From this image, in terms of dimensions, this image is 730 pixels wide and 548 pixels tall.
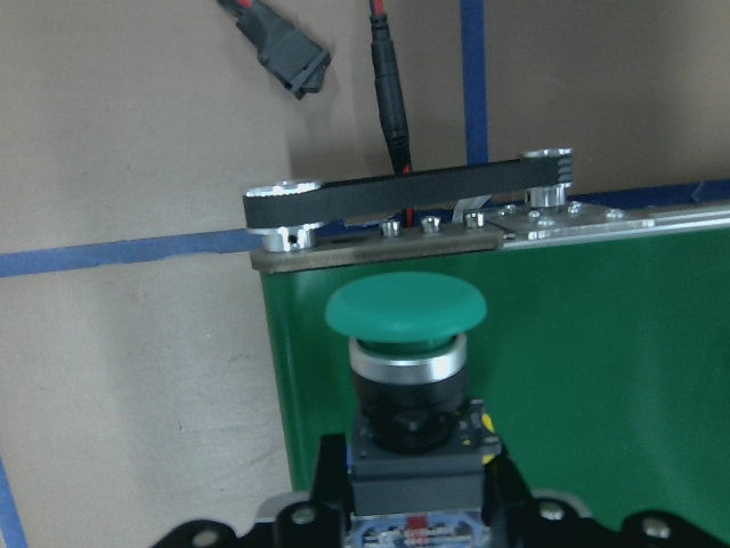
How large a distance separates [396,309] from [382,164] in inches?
4.53

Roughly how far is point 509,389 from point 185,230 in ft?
0.494

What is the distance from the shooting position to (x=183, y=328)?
24.3 cm

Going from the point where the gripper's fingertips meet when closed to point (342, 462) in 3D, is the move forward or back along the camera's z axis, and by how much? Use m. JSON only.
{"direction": "back", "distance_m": 0.021}

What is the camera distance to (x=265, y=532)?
0.364 feet

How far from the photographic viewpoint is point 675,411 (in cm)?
19.7

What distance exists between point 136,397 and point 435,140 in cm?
18.2

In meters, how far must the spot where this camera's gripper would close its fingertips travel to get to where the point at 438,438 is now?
0.031

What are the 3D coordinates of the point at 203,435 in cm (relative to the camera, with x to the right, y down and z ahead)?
(-8.0, 7.8, 25.7)

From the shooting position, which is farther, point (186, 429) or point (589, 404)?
point (186, 429)

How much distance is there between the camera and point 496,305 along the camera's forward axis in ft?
0.588

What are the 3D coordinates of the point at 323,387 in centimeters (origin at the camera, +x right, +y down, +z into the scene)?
(-1.5, 3.8, 17.9)

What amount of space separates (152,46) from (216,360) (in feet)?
0.452

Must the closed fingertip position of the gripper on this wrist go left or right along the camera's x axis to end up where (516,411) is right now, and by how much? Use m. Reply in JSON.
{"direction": "right", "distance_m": 0.041}

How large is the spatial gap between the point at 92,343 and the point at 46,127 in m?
0.095

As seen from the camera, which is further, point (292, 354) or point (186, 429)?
point (186, 429)

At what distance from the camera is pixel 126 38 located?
0.211 m

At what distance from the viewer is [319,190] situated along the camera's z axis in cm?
16.6

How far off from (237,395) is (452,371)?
152 mm

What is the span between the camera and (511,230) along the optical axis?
0.181 m

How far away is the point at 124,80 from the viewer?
215mm

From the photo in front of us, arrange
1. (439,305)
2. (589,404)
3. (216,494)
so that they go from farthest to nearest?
(216,494) > (589,404) > (439,305)

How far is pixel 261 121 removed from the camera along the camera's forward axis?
22.4 centimetres

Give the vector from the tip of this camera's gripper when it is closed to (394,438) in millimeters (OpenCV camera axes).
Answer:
(-6, -16, -26)

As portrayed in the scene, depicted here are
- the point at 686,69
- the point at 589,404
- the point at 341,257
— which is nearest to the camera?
the point at 341,257

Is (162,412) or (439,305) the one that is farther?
(162,412)

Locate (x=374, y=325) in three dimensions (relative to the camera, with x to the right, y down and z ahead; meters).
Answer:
(0.002, 0.012, 0.130)
